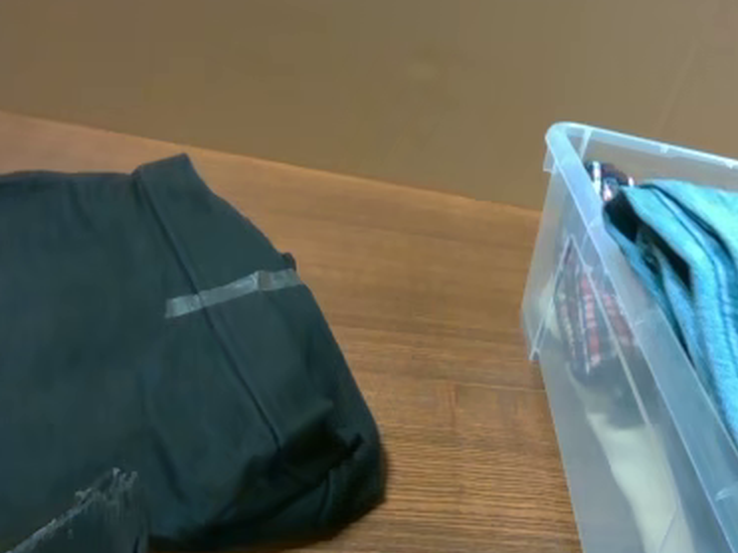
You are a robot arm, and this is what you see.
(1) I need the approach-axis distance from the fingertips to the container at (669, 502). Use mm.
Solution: 94 millimeters
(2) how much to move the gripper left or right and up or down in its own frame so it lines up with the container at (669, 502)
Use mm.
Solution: Right: 72 millimeters; down: 96 millimeters
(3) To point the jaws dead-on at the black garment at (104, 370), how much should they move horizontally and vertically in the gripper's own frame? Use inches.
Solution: Left: 6.1 inches; down: 3.5 inches
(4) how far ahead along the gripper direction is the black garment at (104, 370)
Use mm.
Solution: 161 millimeters
